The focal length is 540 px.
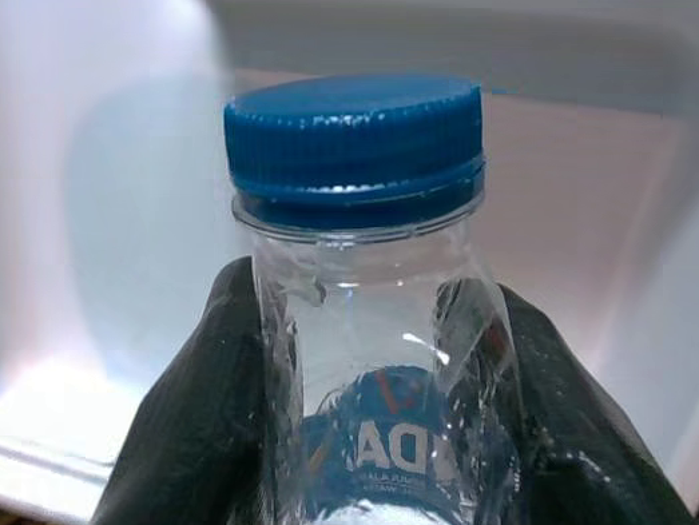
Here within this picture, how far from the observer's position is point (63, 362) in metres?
0.244

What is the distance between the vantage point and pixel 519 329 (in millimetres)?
72

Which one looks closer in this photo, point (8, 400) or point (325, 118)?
point (325, 118)

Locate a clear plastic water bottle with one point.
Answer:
(374, 325)

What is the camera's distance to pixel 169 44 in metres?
0.180

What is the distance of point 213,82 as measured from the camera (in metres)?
0.183

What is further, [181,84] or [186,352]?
[181,84]

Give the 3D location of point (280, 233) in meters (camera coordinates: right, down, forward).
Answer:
(-0.009, -0.004, 0.066)

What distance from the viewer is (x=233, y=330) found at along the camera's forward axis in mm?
68

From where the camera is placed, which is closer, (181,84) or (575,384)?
(575,384)

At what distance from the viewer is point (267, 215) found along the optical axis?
6.5cm

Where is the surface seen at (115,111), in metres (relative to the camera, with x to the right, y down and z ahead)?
(-0.087, -0.056, 0.194)

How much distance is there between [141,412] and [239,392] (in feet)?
0.038

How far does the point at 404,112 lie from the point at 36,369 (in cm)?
24.8

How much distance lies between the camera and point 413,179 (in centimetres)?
6.1

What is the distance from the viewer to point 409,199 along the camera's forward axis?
6.2cm

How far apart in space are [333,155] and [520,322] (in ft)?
0.111

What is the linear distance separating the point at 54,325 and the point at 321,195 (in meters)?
0.226
